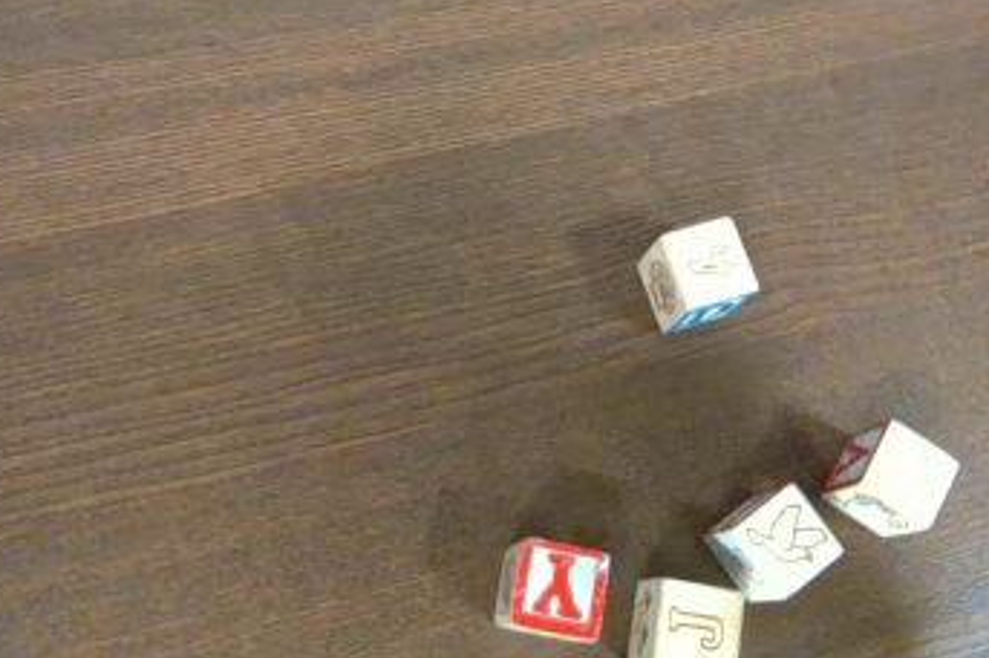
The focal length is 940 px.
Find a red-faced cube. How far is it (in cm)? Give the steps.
Position in the image: (557, 572)
Edge pixels: (504, 580), (603, 598)
Size in the image = sqrt((603 - 504)**2 + (598 - 580)**2) = 101 px
Physical size ~ 3.4 cm
Depth = focal length * physical size / size in the image = 940 * 3.4 / 101 = 31.6 cm
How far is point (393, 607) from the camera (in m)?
0.335
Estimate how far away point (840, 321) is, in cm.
38.4
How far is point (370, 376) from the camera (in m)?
0.351
